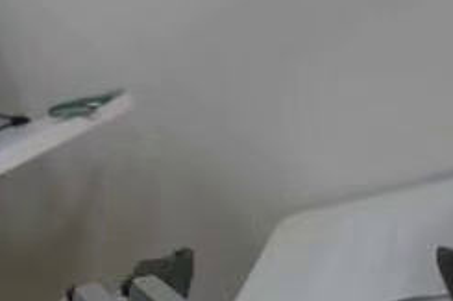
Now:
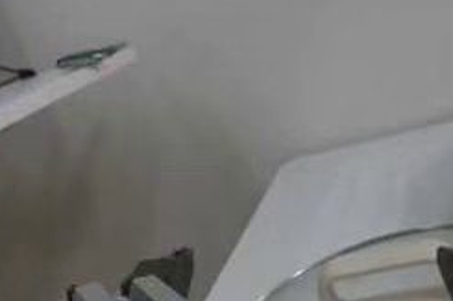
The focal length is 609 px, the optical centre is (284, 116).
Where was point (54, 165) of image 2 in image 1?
[45, 214]
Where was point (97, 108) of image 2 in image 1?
[91, 156]
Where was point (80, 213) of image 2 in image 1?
[70, 265]
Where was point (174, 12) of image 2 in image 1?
[174, 59]
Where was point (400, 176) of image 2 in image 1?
[405, 234]
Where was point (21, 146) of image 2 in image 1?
[12, 194]
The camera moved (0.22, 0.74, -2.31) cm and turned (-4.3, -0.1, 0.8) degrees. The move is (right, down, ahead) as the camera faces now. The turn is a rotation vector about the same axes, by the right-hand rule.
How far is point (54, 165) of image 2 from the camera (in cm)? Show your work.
Same point in image 1: (45, 214)
Lens distortion: small
Corrected for the turn = (45, 214) rotated by (4.3, 0.1, -0.8) degrees = (50, 171)
Disparity in y = 171 − 165 = 6 px, too small to triangulate
Depth ≈ 91.2 cm
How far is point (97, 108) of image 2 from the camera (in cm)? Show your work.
Same point in image 1: (91, 156)
Lens distortion: small
Corrected for the turn = (91, 156) rotated by (4.3, 0.1, -0.8) degrees = (93, 113)
Disparity in y = 113 − 108 = 5 px, too small to triangulate
Depth ≈ 86.6 cm
